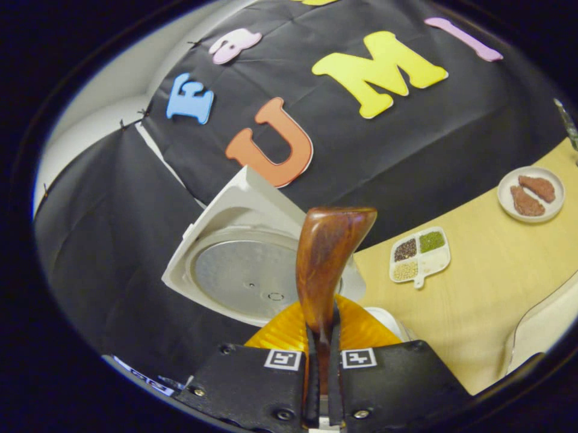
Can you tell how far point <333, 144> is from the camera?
It's about 56.6 cm away.
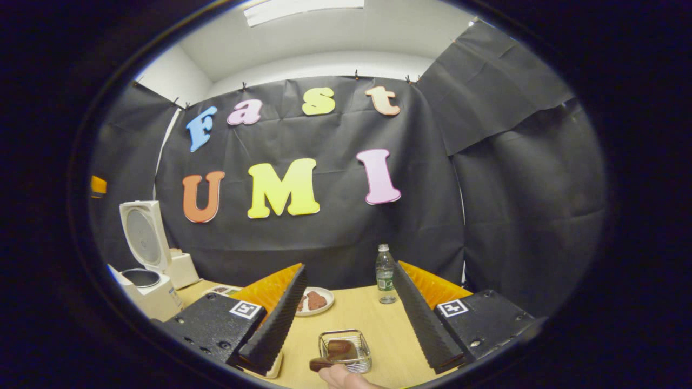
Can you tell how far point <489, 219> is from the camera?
It's about 60.3 cm away.
